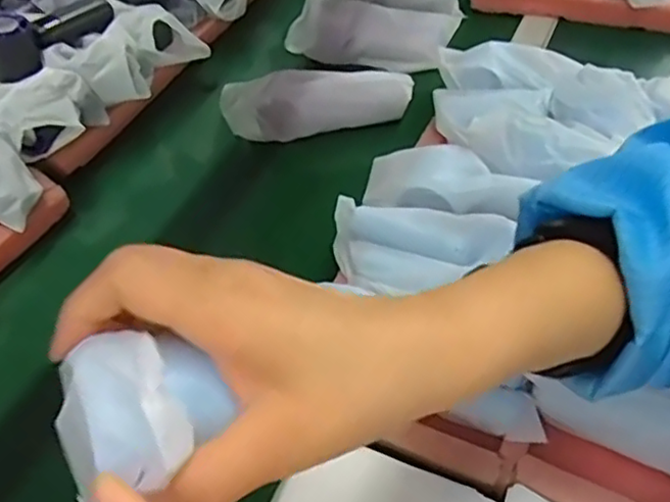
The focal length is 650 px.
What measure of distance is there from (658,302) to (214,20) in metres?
0.699

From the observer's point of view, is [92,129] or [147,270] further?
[92,129]

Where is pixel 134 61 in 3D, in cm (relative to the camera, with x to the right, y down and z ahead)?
(-21.9, -20.7, 70.6)

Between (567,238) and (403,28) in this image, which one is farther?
(403,28)

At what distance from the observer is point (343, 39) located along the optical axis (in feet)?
2.452

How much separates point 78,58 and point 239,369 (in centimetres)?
59.6

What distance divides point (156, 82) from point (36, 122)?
16.7 cm

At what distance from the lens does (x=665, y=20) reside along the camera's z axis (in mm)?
739

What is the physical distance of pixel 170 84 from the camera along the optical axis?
0.776 m

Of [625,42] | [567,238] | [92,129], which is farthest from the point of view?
[625,42]

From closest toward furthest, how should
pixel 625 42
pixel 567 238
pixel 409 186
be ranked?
pixel 567 238
pixel 409 186
pixel 625 42

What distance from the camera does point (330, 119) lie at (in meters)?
0.685

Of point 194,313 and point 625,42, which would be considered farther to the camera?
point 625,42

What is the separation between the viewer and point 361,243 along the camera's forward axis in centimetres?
51.1

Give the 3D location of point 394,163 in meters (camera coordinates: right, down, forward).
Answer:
(0.051, -0.075, 0.556)

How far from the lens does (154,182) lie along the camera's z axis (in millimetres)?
798

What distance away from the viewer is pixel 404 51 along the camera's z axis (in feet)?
2.412

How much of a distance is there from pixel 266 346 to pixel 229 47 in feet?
2.262

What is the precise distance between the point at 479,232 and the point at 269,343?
29.9 centimetres

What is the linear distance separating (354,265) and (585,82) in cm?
25.5

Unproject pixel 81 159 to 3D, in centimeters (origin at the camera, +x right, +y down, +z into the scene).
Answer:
(-27.2, -9.8, 69.2)

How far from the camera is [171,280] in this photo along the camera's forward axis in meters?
0.216

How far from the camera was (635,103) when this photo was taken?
1.786 ft
